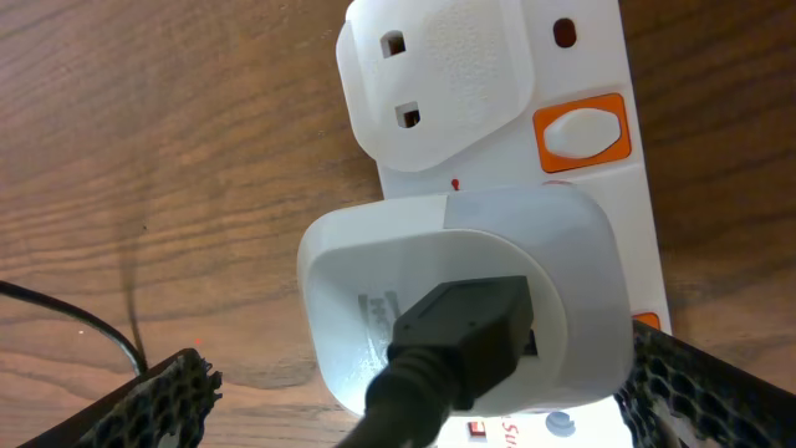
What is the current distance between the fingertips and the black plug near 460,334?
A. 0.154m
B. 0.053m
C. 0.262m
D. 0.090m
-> B. 0.053m
